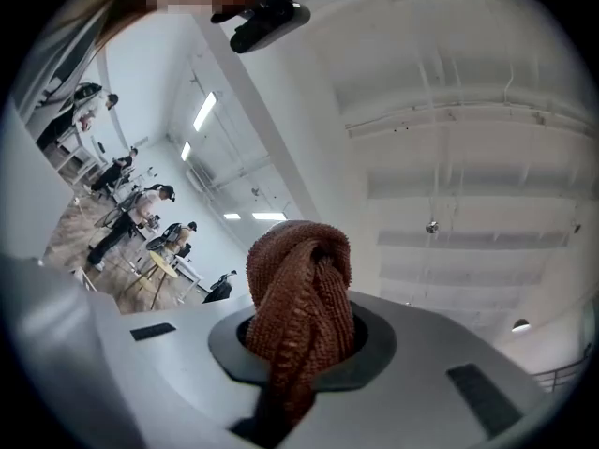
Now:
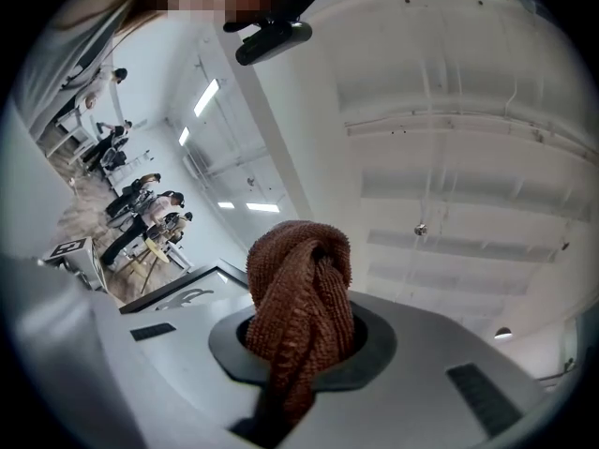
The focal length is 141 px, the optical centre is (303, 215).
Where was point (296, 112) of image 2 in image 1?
[297, 117]
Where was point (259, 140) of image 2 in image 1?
[260, 149]
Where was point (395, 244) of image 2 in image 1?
[406, 243]
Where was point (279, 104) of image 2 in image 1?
[279, 111]
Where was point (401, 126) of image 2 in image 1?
[403, 123]
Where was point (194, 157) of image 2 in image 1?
[197, 171]
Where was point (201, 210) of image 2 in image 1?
[208, 224]
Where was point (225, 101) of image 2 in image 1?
[223, 113]
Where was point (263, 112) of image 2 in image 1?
[264, 120]
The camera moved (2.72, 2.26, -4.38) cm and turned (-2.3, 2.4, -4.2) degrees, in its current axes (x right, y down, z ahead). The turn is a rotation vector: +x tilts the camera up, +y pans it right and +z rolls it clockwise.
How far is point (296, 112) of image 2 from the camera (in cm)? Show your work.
Match in image 1: (297, 117)
Lens distortion: too large to triangulate
Depth ≈ 114.2 cm
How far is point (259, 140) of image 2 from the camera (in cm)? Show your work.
Match in image 1: (260, 149)
Lens distortion: too large to triangulate
Depth ≈ 302.3 cm
